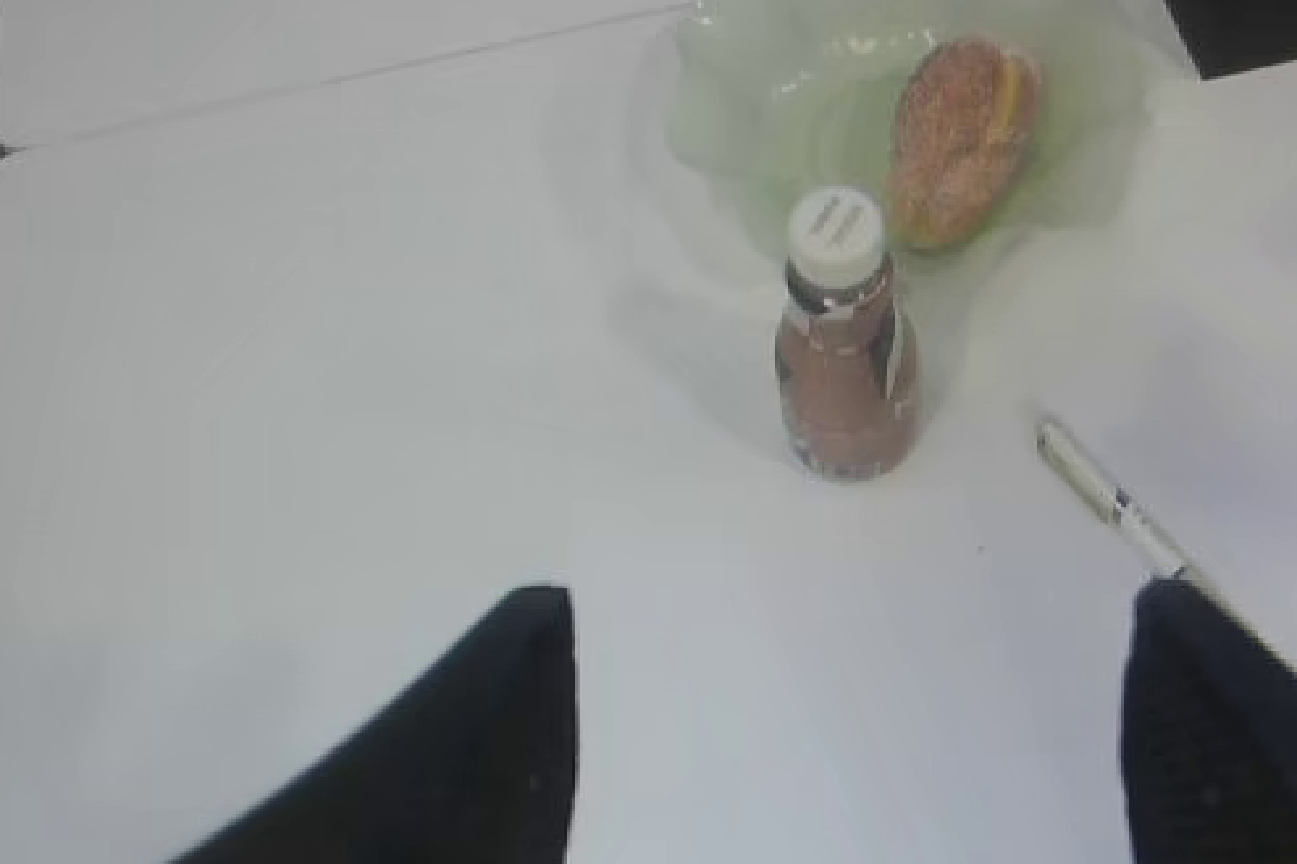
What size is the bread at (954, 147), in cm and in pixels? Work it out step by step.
Physical size ≈ 10.0 cm
Endpoints: (923, 248), (989, 40)
Apparent size = √((989 − 923)² + (248 − 40)²) = 218 px
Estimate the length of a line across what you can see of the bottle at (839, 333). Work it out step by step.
Physical size ≈ 4.9 cm
Endpoints: (778, 333), (909, 333)
Apparent size = 909 − 778 = 131 px
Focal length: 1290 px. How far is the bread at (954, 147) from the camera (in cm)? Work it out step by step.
Depth = focal length × physical size ÷ apparent size = 1290 × 10.0 ÷ 218 = 59.2 cm
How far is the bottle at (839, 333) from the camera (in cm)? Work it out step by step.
Depth = focal length × physical size ÷ apparent size = 1290 × 4.9 ÷ 131 = 48.3 cm
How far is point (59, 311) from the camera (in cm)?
62.6
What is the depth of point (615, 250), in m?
0.62
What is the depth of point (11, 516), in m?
0.57
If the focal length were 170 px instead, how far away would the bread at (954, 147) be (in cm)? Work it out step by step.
Depth = focal length × physical size ÷ apparent size = 170 × 10.0 ÷ 218 = 7.8 cm
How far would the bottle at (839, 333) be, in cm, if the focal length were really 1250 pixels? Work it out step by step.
Depth = focal length × physical size ÷ apparent size = 1250 × 4.9 ÷ 131 = 46.8 cm
